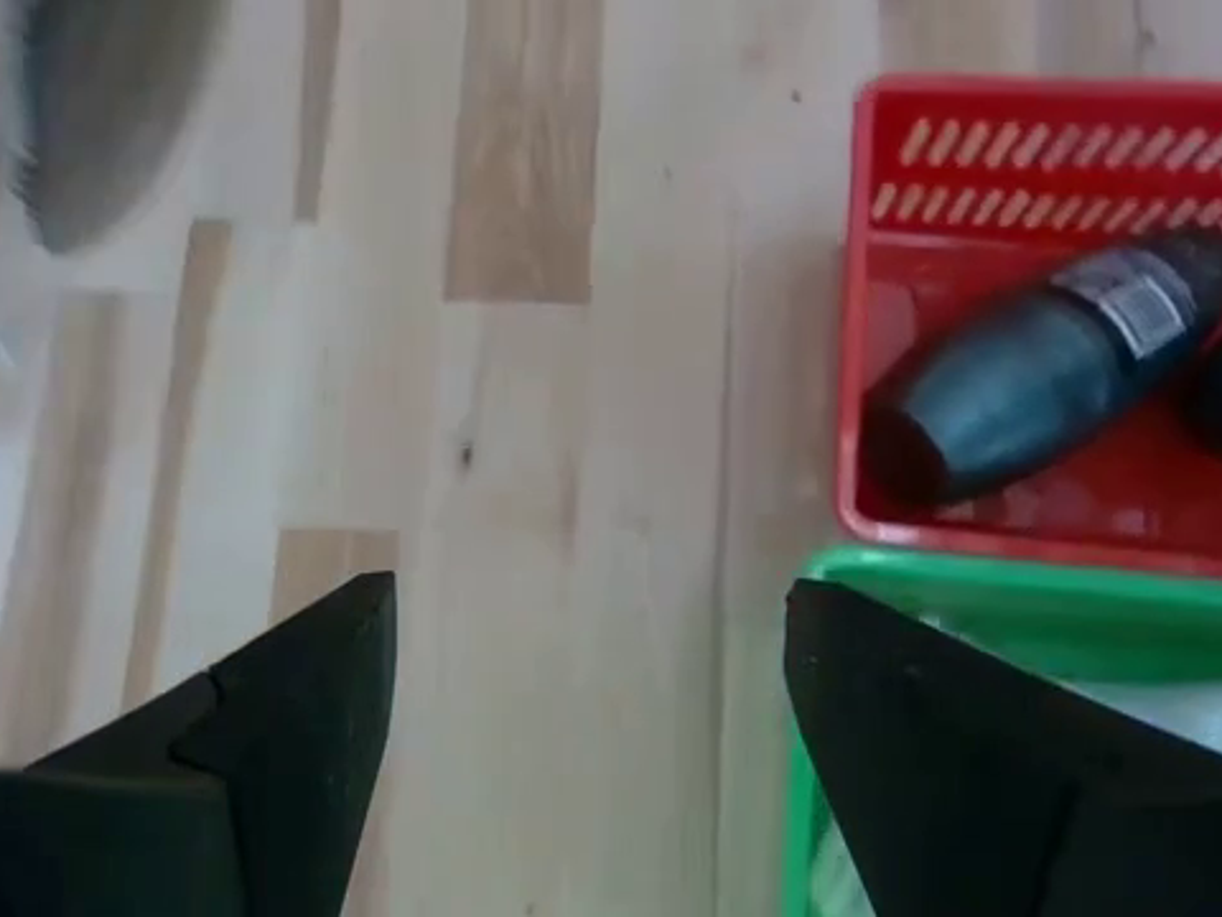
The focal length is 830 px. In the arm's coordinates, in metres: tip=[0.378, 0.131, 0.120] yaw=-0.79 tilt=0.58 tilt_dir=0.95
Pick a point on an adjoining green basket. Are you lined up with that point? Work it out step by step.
Adjoining green basket: pixel (1085, 625)
Where the gripper would land: (601, 623)
Offset right in the image ≈ 0.112 m
Offset up in the image ≈ -0.002 m
Image right, in the arm's axes = (cos(yaw), sin(yaw)) = (cos(-0.79), sin(-0.79)) = (0.704, -0.710)
Image up, in the arm's axes = (-sin(yaw), cos(yaw)) = (0.710, 0.704)
Move = offset right × image right + offset up × image up = 0.112 × (0.704, -0.710) + (-0.002) × (0.710, 0.704) = (0.077, -0.081) m
Target = tip + move = (0.378, 0.131) + (0.077, -0.081) = (0.455, 0.050) m
Distance to move = √(0.077² + (-0.081)²) = 0.112 m
Lined up (within 0.02 m)? 0.112 ≥ 0.02, so no
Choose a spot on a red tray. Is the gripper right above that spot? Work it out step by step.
Red tray: pixel (1017, 169)
Where the gripper would land: (601, 623)
Offset right in the image ≈ 0.111 m
Offset up in the image ≈ 0.115 m
Image right, in the arm's axes = (cos(yaw), sin(yaw)) = (cos(-0.79), sin(-0.79)) = (0.704, -0.710)
Image up, in the arm's axes = (-sin(yaw), cos(yaw)) = (0.710, 0.704)
Move = offset right × image right + offset up × image up = 0.111 × (0.704, -0.710) + 0.115 × (0.710, 0.704) = (0.160, 0.002) m
Target = tip + move = (0.378, 0.131) + (0.160, 0.002) = (0.538, 0.133) m
Distance to move = √(0.160² + 0.002²) = 0.160 m
Lined up (within 0.02 m)? 0.160 ≥ 0.02, so no
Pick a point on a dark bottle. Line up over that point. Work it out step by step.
Dark bottle: pixel (1001, 398)
Where the gripper would land: (601, 623)
Offset right in the image ≈ 0.096 m
Offset up in the image ≈ 0.051 m
Image right, in the arm's axes = (cos(yaw), sin(yaw)) = (cos(-0.79), sin(-0.79)) = (0.704, -0.710)
Image up, in the arm's axes = (-sin(yaw), cos(yaw)) = (0.710, 0.704)
Move = offset right × image right + offset up × image up = 0.096 × (0.704, -0.710) + 0.051 × (0.710, 0.704) = (0.104, -0.032) m
Target = tip + move = (0.378, 0.131) + (0.104, -0.032) = (0.482, 0.099) m
Distance to move = √(0.104² + (-0.032)²) = 0.109 m
Lined up already (within 0.02 m)? 0.109 ≥ 0.02, so no
